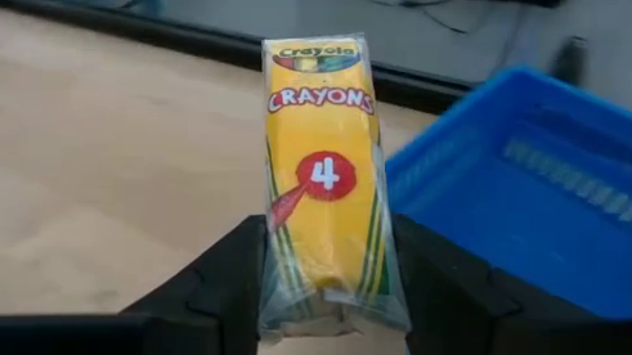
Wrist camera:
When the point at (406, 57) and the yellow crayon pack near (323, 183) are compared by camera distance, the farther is the point at (406, 57).
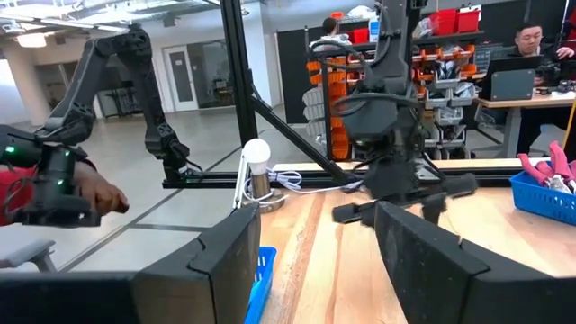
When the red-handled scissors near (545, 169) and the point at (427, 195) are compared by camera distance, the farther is the red-handled scissors near (545, 169).
